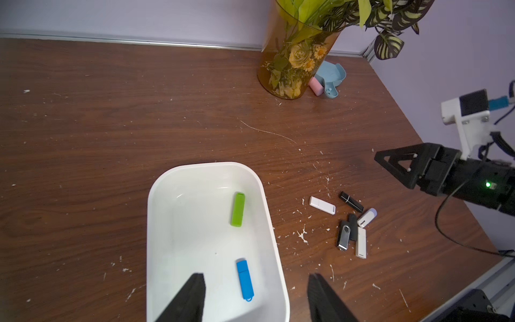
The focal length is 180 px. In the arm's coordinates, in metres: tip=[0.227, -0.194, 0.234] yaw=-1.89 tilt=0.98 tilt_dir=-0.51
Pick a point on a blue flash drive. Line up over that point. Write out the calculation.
Blue flash drive: pixel (244, 279)
Going straight down, the gripper lands at: (219, 272)
Offset right in the picture ≈ 0.038 m
Offset up in the picture ≈ -0.010 m
Picture right, in the arm's axes = (cos(yaw), sin(yaw)) = (cos(-1.89), sin(-1.89)) = (-0.314, -0.949)
Picture up, in the arm's axes = (-sin(yaw), cos(yaw)) = (0.949, -0.314)
Move = offset right × picture right + offset up × picture up = 0.038 × (-0.314, -0.949) + (-0.010) × (0.949, -0.314) = (-0.021, -0.033) m
Target = tip + move = (0.227, -0.194) + (-0.021, -0.033) = (0.206, -0.227) m
Distance to move = √((-0.021)² + (-0.033)²) = 0.039 m
Already lined up (within 0.02 m)? 0.039 ≥ 0.02, so no
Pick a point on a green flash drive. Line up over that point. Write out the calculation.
Green flash drive: pixel (238, 208)
Going straight down, the gripper lands at: (219, 272)
Offset right in the picture ≈ 0.023 m
Offset up in the picture ≈ 0.095 m
Picture right, in the arm's axes = (cos(yaw), sin(yaw)) = (cos(-1.89), sin(-1.89)) = (-0.314, -0.949)
Picture up, in the arm's axes = (-sin(yaw), cos(yaw)) = (0.949, -0.314)
Move = offset right × picture right + offset up × picture up = 0.023 × (-0.314, -0.949) + 0.095 × (0.949, -0.314) = (0.083, -0.052) m
Target = tip + move = (0.227, -0.194) + (0.083, -0.052) = (0.310, -0.246) m
Distance to move = √(0.083² + (-0.052)²) = 0.098 m
Already lined up (within 0.02 m)? 0.098 ≥ 0.02, so no
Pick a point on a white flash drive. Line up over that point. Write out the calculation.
White flash drive: pixel (322, 205)
Going straight down, the gripper lands at: (219, 272)
Offset right in the picture ≈ 0.200 m
Offset up in the picture ≈ 0.112 m
Picture right, in the arm's axes = (cos(yaw), sin(yaw)) = (cos(-1.89), sin(-1.89)) = (-0.314, -0.949)
Picture up, in the arm's axes = (-sin(yaw), cos(yaw)) = (0.949, -0.314)
Move = offset right × picture right + offset up × picture up = 0.200 × (-0.314, -0.949) + 0.112 × (0.949, -0.314) = (0.043, -0.225) m
Target = tip + move = (0.227, -0.194) + (0.043, -0.225) = (0.270, -0.419) m
Distance to move = √(0.043² + (-0.225)²) = 0.229 m
Already lined up (within 0.02 m)? 0.229 ≥ 0.02, so no
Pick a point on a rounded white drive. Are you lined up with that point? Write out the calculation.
Rounded white drive: pixel (366, 218)
Going straight down, the gripper lands at: (219, 272)
Offset right in the picture ≈ 0.306 m
Offset up in the picture ≈ 0.096 m
Picture right, in the arm's axes = (cos(yaw), sin(yaw)) = (cos(-1.89), sin(-1.89)) = (-0.314, -0.949)
Picture up, in the arm's axes = (-sin(yaw), cos(yaw)) = (0.949, -0.314)
Move = offset right × picture right + offset up × picture up = 0.306 × (-0.314, -0.949) + 0.096 × (0.949, -0.314) = (-0.005, -0.321) m
Target = tip + move = (0.227, -0.194) + (-0.005, -0.321) = (0.222, -0.515) m
Distance to move = √((-0.005)² + (-0.321)²) = 0.321 m
Lined up (within 0.02 m)? 0.321 ≥ 0.02, so no
